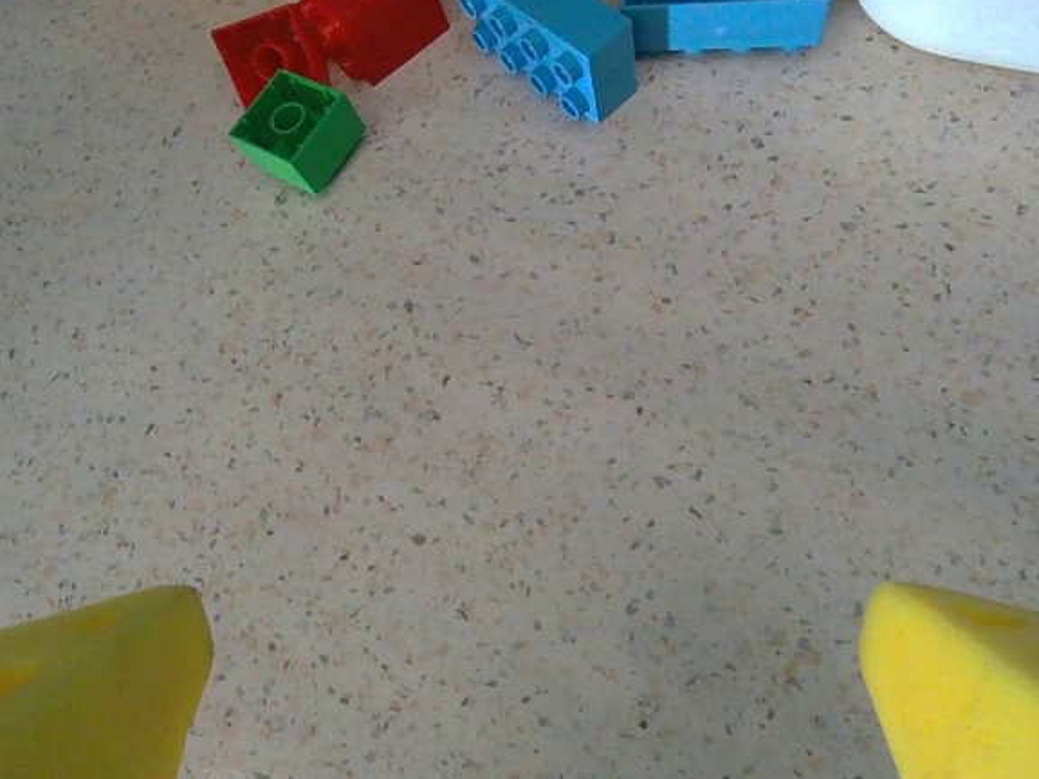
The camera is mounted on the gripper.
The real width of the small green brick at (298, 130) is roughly 0.037 m.
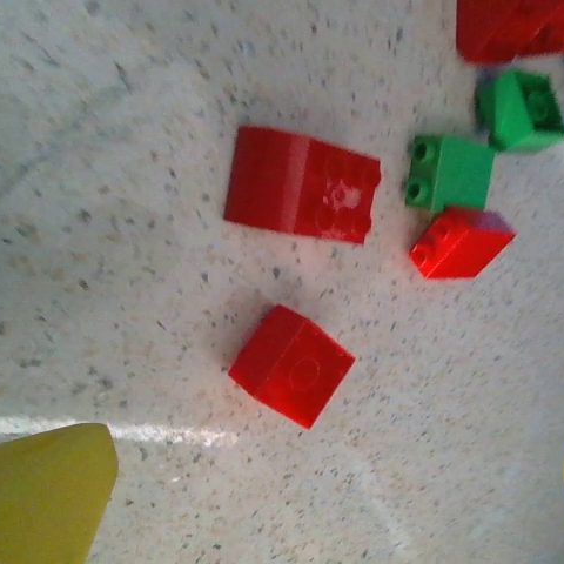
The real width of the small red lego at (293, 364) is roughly 0.037 m.
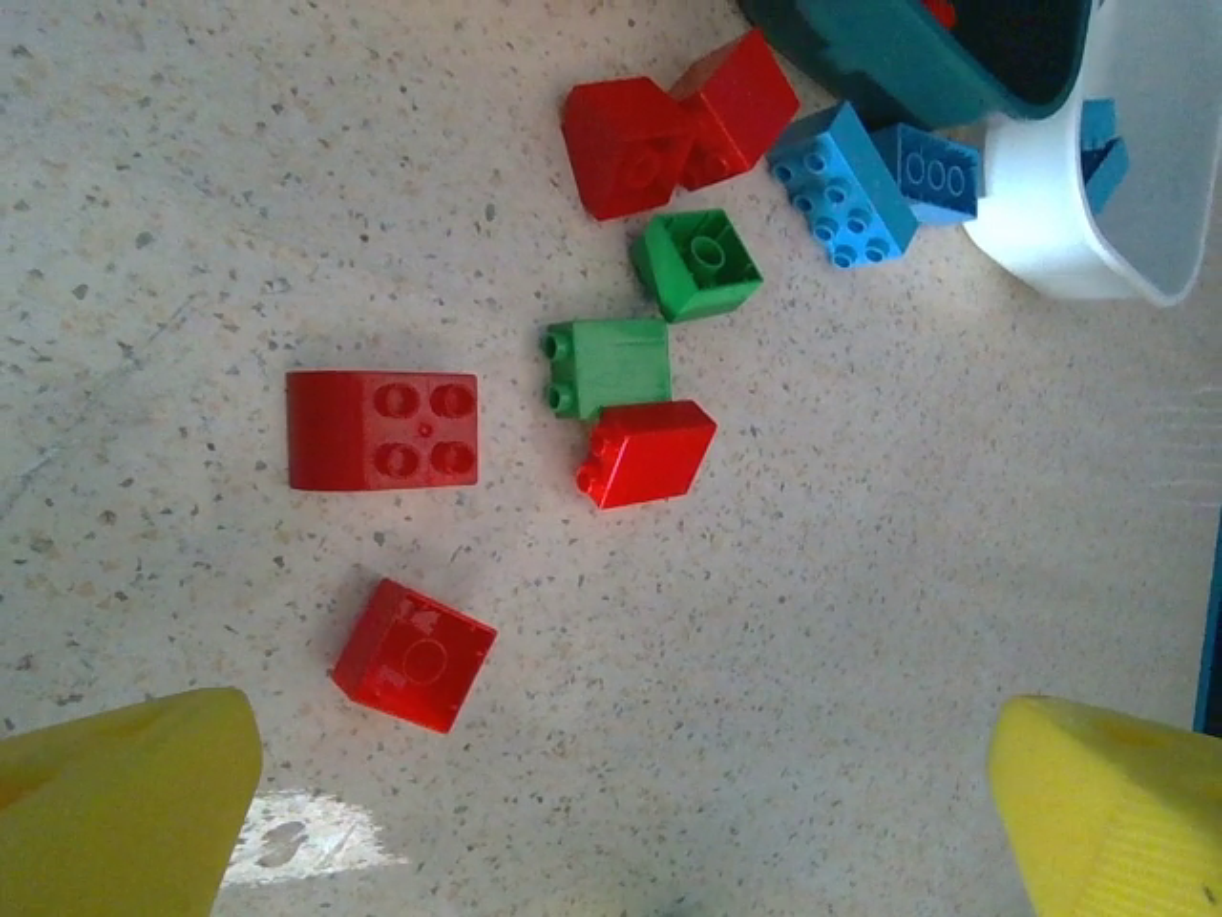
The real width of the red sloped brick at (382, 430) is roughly 0.031 m.
